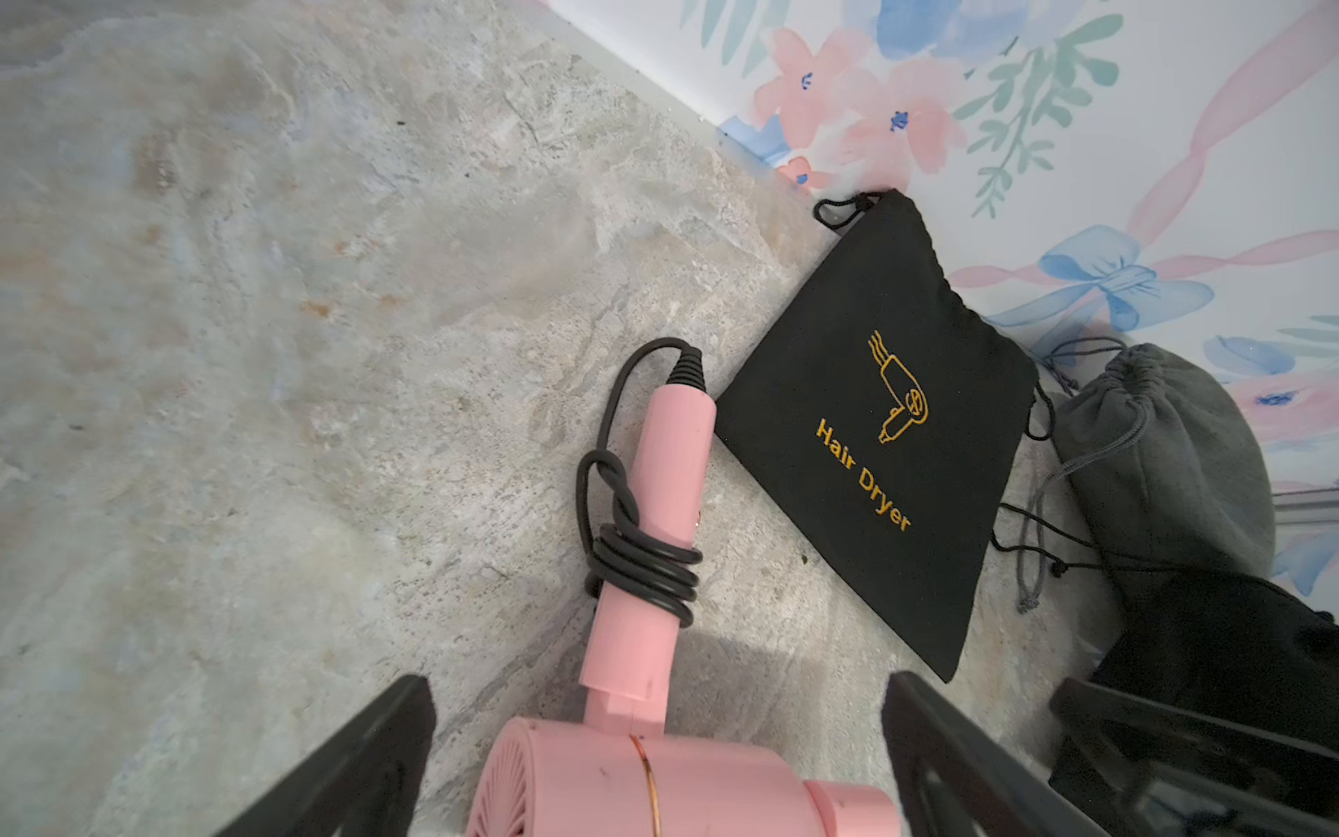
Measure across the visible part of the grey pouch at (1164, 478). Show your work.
Physical size ≈ 14.8 cm
Edges: (1154, 558), (1181, 358)
Apparent size = sqrt((1181 - 1154)^2 + (558 - 358)^2) = 202 px
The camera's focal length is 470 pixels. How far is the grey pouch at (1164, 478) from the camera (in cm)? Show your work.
Depth = focal length * physical size / apparent size = 470 * 14.8 / 202 = 34.4 cm
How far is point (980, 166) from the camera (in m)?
0.32
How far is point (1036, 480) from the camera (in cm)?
38.5
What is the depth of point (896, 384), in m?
0.32
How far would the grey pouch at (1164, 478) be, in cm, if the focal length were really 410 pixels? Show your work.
Depth = focal length * physical size / apparent size = 410 * 14.8 / 202 = 30.0 cm
